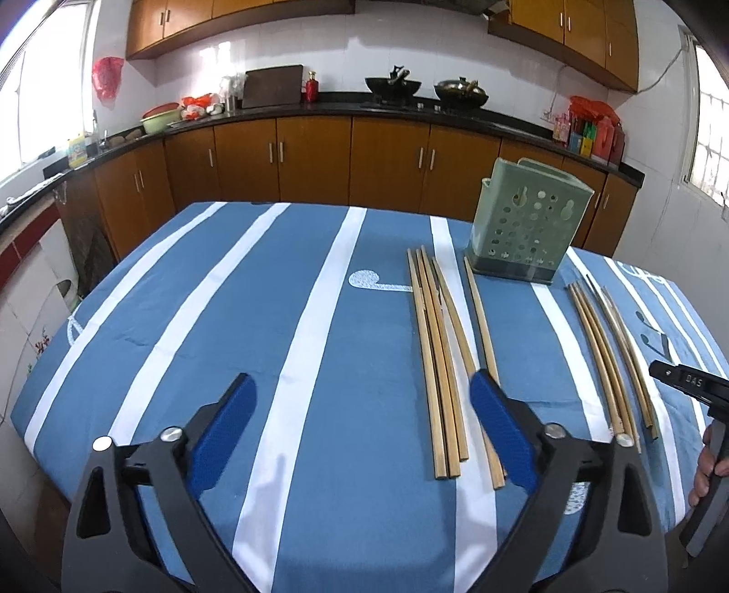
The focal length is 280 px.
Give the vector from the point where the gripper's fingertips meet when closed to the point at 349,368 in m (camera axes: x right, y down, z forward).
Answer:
(-0.010, 0.021, 0.082)

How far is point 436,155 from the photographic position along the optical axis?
4.060 feet

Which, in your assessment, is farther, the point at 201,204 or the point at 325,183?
the point at 325,183

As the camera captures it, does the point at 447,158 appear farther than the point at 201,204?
Yes

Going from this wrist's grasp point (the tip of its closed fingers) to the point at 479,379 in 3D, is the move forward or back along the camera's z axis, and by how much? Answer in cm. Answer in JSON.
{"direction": "back", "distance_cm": 3.1}

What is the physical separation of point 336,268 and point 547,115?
2.153 meters

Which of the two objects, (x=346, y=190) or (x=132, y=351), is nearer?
(x=132, y=351)

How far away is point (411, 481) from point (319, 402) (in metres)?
0.084

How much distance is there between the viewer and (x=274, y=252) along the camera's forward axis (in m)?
0.333

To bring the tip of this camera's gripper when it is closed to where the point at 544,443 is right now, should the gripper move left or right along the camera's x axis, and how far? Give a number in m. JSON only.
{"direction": "right", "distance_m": 0.050}

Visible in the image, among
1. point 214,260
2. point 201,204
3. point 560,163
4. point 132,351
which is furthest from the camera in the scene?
point 560,163

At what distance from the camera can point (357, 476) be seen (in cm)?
14.8

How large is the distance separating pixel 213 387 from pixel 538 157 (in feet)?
5.411

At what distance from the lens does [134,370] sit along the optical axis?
18.1cm

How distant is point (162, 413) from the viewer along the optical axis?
0.159 meters

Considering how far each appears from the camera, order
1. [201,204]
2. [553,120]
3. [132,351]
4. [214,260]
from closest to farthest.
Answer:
[132,351]
[214,260]
[201,204]
[553,120]

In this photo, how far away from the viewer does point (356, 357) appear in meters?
0.222

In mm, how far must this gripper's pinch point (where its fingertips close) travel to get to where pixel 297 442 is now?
81

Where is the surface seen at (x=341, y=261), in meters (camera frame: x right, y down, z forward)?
(-0.025, -0.041, 0.327)

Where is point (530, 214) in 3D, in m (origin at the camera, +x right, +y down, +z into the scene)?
(0.187, -0.092, 0.266)

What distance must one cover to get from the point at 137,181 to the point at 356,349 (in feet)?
5.256

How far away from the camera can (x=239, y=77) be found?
4.356 ft

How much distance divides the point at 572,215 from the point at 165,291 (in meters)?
0.483

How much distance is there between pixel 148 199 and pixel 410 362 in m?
1.681

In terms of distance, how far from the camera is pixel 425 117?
1.122 m

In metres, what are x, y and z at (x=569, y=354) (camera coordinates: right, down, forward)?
(0.212, 0.060, 0.228)

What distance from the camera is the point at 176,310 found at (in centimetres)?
24.3
